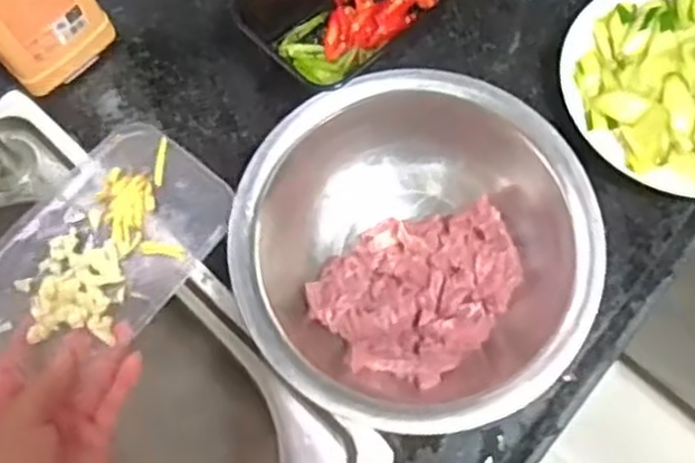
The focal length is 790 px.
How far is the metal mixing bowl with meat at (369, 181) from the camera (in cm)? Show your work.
Opposite edges: (226, 246), (607, 246)
Physical size ≈ 25.1 cm
Apparent size = 607 - 226 = 381 px
Distance = focal length · physical size / apparent size = 790 · 25.1 / 381 = 52.0 cm
